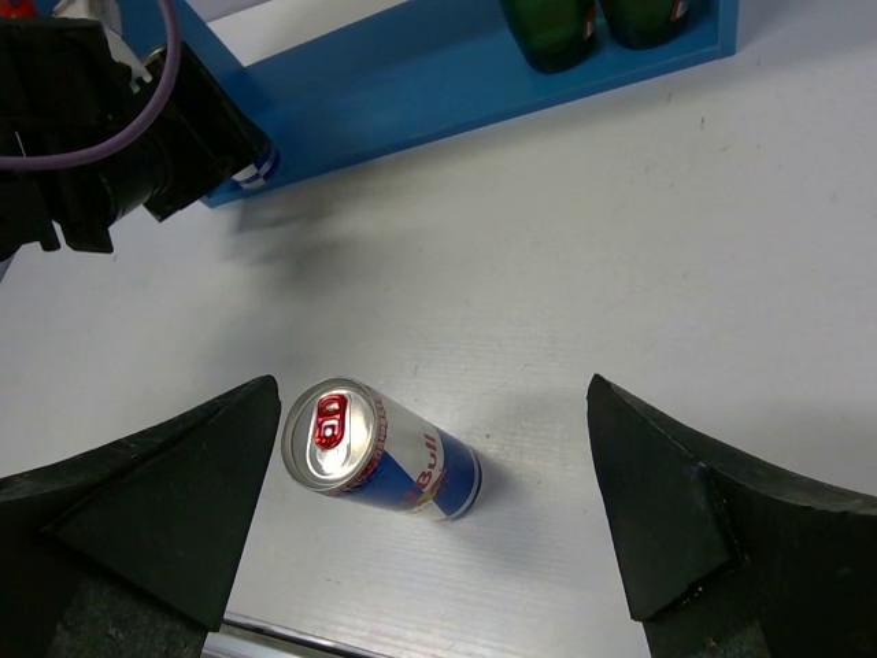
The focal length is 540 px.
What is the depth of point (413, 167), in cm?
47.6
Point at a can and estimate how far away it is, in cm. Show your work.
Pixel: (354, 446)
Opposite edges: (367, 503), (400, 404)
Span in pixels = √((400 - 367)² + (503 - 404)²) = 104 px
Real span ≈ 4.7 cm
Depth = focal length × real span / span in pixels = 540 × 4.7 / 104 = 24.4 cm
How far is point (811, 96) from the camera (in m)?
0.356
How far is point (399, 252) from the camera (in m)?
0.443
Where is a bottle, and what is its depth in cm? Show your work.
Pixel: (552, 30)
Opposite edges: (514, 37), (594, 37)
Span in pixels = 594 - 514 = 80 px
Real span ≈ 6.2 cm
Depth = focal length × real span / span in pixels = 540 × 6.2 / 80 = 41.9 cm
